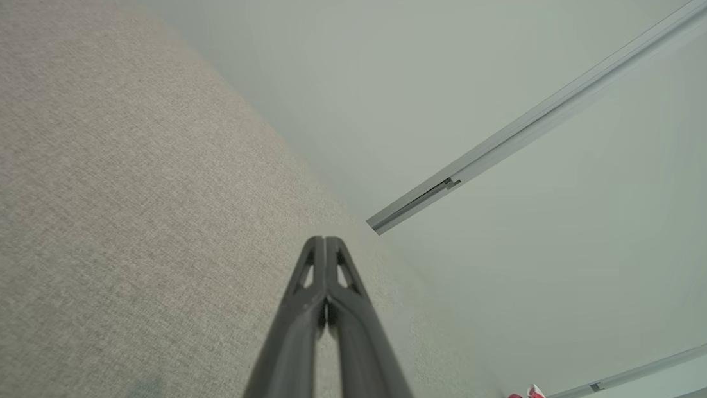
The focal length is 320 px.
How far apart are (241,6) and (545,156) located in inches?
28.19

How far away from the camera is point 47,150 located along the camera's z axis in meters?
0.153

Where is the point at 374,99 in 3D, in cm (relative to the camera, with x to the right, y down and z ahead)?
(4.3, -21.1, 68.1)

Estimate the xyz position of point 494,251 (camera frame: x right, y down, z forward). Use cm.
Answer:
(37.5, 14.2, 87.5)

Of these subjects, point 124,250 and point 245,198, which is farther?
point 245,198

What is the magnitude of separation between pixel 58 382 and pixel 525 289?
1032 mm

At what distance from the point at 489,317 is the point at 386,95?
74.7cm

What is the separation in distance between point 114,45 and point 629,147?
92.8cm

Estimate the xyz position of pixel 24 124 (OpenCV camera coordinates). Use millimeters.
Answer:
(-175, -40, 150)

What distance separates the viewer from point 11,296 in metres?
0.113

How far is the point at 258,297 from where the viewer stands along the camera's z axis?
211mm

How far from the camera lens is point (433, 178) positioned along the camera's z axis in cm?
77.6

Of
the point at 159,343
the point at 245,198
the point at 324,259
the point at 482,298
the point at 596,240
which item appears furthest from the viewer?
the point at 482,298

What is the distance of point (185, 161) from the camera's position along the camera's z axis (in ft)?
0.748

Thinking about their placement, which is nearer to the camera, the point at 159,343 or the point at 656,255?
the point at 159,343

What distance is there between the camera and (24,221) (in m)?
0.128

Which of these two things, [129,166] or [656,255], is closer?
[129,166]

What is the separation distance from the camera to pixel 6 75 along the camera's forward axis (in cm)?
15.6

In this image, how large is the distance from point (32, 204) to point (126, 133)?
0.264ft

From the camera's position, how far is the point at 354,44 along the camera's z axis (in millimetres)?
627

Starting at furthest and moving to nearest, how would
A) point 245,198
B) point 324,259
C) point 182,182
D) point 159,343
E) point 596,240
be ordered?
point 596,240
point 245,198
point 182,182
point 159,343
point 324,259

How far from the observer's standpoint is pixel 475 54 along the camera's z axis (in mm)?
632

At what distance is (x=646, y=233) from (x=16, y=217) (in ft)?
3.673
